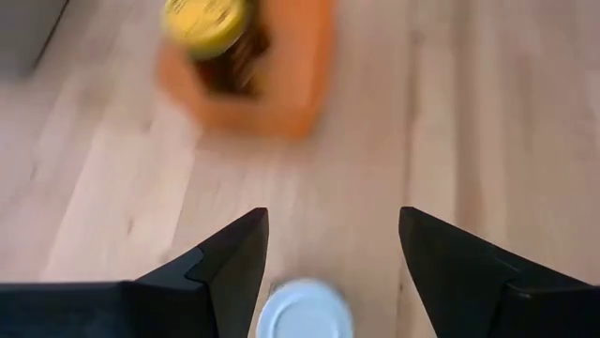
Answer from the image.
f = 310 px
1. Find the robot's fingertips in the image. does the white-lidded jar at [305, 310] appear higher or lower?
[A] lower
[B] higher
A
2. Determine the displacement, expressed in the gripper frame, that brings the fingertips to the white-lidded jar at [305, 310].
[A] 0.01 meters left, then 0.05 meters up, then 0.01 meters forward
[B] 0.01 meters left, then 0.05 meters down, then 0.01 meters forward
B
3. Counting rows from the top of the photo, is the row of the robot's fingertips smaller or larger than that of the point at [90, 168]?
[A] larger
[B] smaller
A
